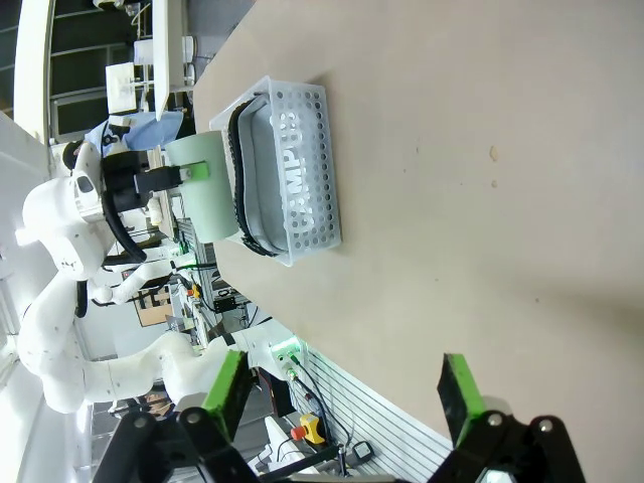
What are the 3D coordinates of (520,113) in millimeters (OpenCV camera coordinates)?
(132, -90, 207)

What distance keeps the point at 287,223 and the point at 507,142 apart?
0.244 meters

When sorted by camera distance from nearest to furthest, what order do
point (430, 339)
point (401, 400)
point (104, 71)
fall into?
1. point (430, 339)
2. point (401, 400)
3. point (104, 71)

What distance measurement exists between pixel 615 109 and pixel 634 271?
0.095 meters

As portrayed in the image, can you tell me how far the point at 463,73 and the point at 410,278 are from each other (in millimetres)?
193

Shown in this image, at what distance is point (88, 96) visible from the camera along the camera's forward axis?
4.429m

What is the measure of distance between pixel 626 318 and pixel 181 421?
0.239 m

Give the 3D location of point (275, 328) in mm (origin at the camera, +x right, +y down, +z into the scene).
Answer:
(-133, 225, 1002)

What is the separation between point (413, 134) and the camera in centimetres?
30.0

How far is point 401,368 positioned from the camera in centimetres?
38.6

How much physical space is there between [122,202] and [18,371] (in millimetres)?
2988

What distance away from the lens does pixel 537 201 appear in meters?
0.212

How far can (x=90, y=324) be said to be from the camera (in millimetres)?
4587

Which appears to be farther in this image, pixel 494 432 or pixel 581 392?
pixel 581 392

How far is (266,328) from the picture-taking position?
1.002 meters

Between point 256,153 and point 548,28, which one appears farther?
point 256,153

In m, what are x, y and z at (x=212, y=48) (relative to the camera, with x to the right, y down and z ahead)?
(-1.005, -1.825, 2.889)

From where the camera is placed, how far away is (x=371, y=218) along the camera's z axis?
38.0cm

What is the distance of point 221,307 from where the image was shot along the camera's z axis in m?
2.356

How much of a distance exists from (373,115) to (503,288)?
0.202 metres

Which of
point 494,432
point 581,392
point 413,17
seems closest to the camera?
point 494,432

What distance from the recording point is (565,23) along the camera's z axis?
0.157 meters

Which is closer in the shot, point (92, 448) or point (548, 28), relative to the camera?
point (548, 28)
